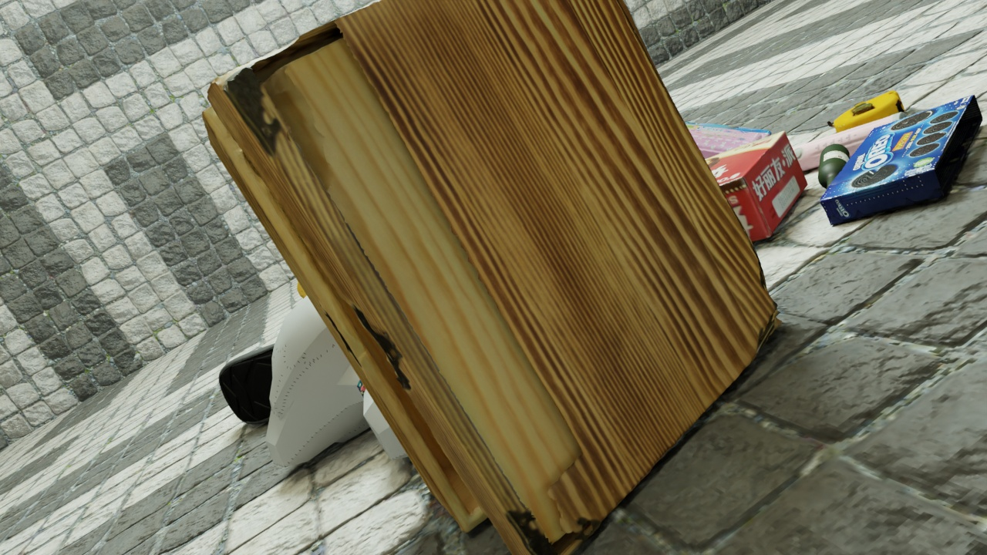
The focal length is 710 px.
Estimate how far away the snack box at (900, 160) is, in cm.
55.8
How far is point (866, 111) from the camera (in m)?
0.688
